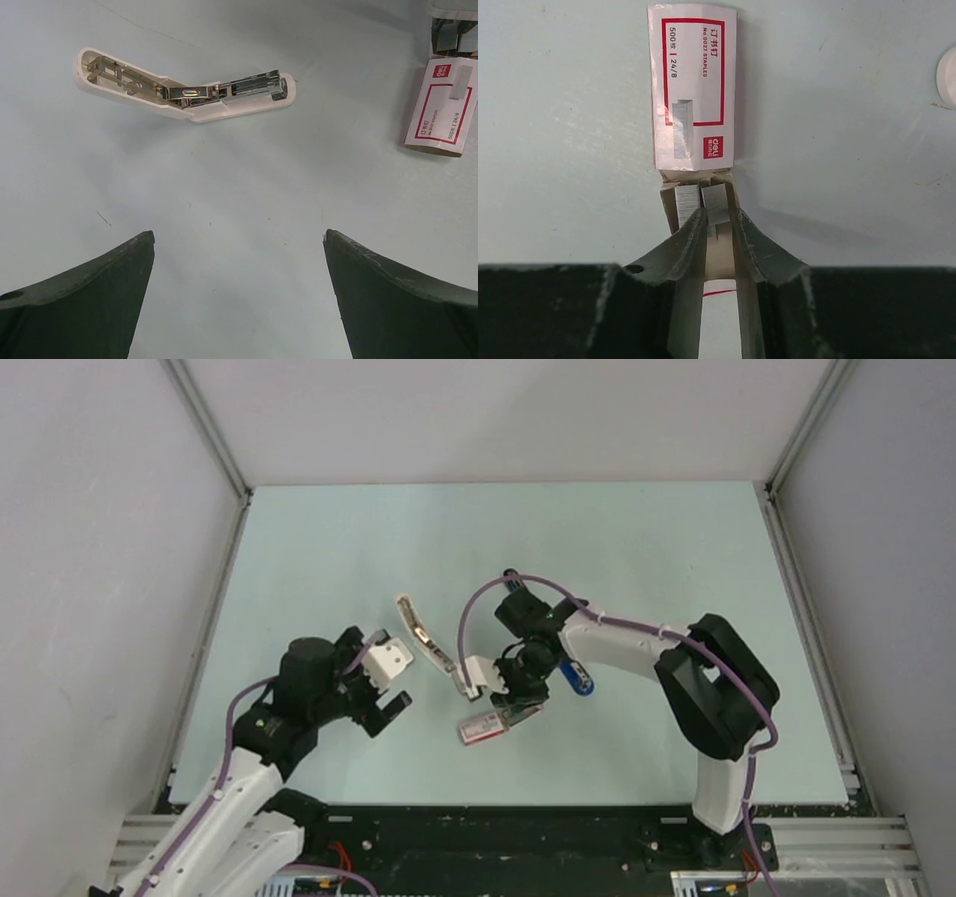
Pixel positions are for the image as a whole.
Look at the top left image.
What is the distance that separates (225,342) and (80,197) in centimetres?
21.9

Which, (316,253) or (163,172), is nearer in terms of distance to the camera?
(316,253)

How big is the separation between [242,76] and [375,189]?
0.512 feet

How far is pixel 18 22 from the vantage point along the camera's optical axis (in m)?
0.383

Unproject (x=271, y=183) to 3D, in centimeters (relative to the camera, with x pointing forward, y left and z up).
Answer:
(26.1, -2.7, -0.1)

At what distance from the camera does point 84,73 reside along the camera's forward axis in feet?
0.679

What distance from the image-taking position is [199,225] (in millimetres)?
280

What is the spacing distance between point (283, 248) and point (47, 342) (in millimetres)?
205

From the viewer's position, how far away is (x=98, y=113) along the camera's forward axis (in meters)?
0.328

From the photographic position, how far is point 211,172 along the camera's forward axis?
280mm

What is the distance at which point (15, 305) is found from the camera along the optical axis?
0.225ft

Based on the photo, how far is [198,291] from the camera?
0.275 m

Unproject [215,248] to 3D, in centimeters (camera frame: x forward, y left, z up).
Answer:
(27.3, 2.5, -6.3)

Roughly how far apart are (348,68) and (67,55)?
1.063 feet

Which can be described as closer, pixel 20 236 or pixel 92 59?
pixel 92 59

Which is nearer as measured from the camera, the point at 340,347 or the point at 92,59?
the point at 92,59

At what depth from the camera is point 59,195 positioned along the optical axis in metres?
0.336
